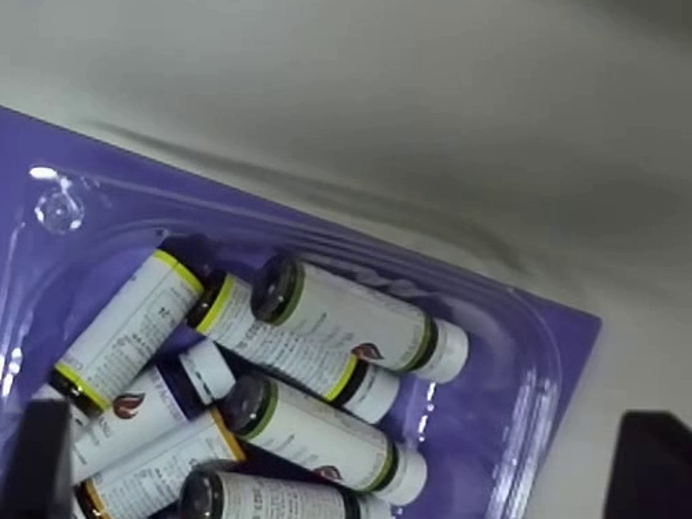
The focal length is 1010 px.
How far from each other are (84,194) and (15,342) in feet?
0.20

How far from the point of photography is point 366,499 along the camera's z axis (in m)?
0.38

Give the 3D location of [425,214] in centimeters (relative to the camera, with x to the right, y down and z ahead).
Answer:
(2.8, -1.7, 39.0)

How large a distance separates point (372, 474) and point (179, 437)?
0.07 m

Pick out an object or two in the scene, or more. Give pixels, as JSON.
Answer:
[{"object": "clear container", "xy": [519, 488]}]

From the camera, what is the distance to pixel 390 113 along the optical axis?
383 millimetres

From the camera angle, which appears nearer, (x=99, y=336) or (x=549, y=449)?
(x=99, y=336)

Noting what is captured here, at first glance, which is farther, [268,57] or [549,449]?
[549,449]

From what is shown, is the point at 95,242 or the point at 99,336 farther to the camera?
the point at 95,242

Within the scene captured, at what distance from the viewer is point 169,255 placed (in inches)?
13.63

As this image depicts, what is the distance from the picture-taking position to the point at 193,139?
36.8cm

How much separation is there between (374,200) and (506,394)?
0.299ft

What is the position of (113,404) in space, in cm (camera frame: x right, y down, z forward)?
(-8.1, 5.1, 34.5)

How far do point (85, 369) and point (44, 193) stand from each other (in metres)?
0.07

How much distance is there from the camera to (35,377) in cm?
36.1

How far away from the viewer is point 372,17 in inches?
14.85

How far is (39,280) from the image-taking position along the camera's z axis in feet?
1.17

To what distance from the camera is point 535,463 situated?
0.41 metres
